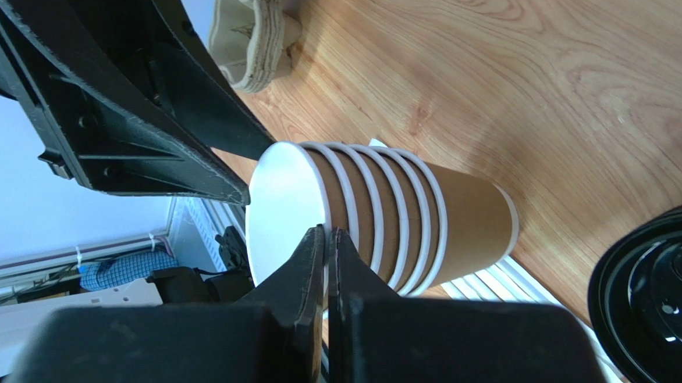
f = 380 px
(1) How far off is the point at (x=518, y=229) from whoever took this picture? Say it as you would aloud.
Solution: Ten inches.
(2) how about the point at (x=504, y=225), is it farther than 6 inches from the camera
Yes or no?
Solution: Yes.
(3) hey which is further back, the point at (x=530, y=122) or the point at (x=219, y=137)
Solution: The point at (x=530, y=122).
(4) Compute the depth of the point at (x=169, y=163) in camera coordinates. Say it as you would aloud.
Solution: Seven inches.
(5) Need depth of the point at (x=187, y=151) from the camera. Say it as you would aloud.
Solution: Seven inches.
